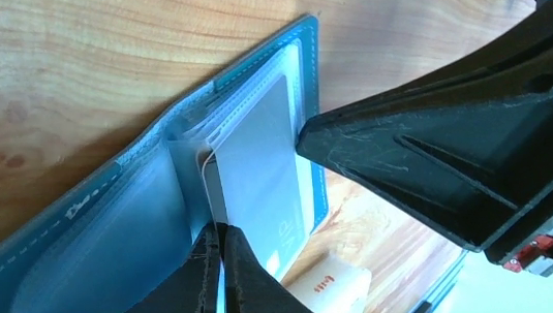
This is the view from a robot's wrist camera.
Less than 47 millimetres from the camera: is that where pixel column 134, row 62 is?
No

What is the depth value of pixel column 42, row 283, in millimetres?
106 millimetres

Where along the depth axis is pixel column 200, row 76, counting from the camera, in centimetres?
13.8 centimetres

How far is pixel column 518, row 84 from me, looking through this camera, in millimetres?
152 millimetres

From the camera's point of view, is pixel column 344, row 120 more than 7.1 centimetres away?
Yes

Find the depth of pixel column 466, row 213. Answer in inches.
7.2 inches

